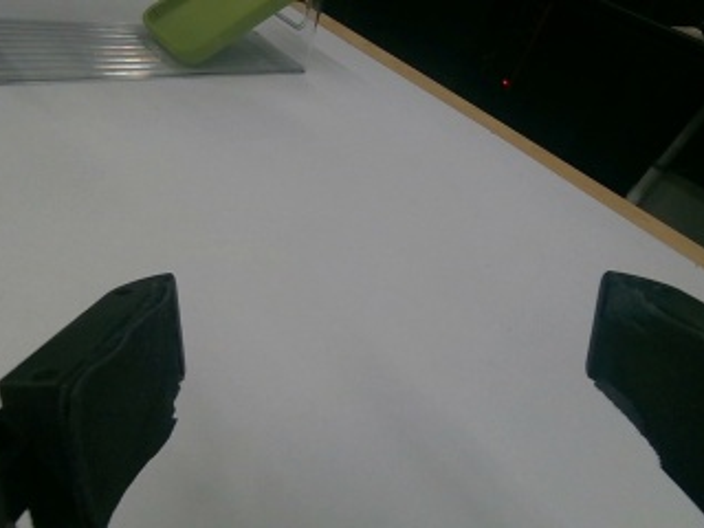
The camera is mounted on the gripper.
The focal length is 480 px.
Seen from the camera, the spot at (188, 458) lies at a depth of 15.2 centimetres.
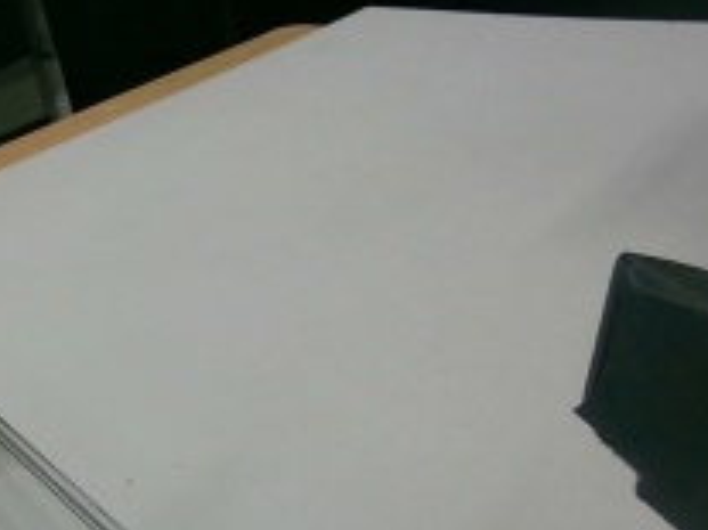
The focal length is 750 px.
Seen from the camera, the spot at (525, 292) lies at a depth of 29.9 centimetres.
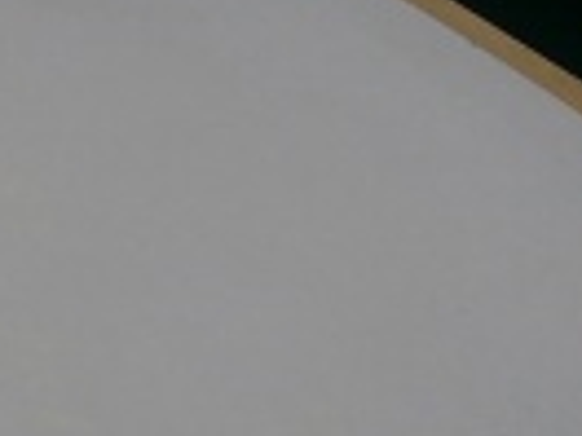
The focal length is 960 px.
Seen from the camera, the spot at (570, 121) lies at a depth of 43.6 centimetres.
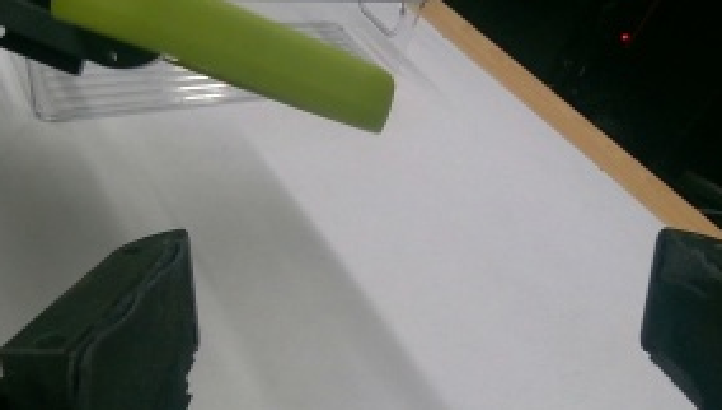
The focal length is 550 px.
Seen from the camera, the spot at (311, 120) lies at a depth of 37.2 centimetres.
